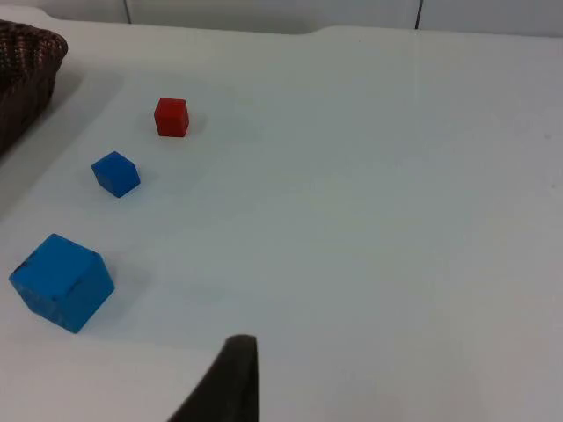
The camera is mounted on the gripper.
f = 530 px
Q1. Give your best guess for how wide the small red cube seen at [171, 116] is. Report lengths in m. Round it.
A1. 0.04 m.

Q2. teleop here, will the big blue cube seen at [62, 282] fit between the pads at 0.04 m open?
A2. No.

Q3. Give the 3D distance separating the big blue cube seen at [62, 282] and the small blue cube seen at [117, 173]. Report lengths in m. Round it.
A3. 0.14 m.

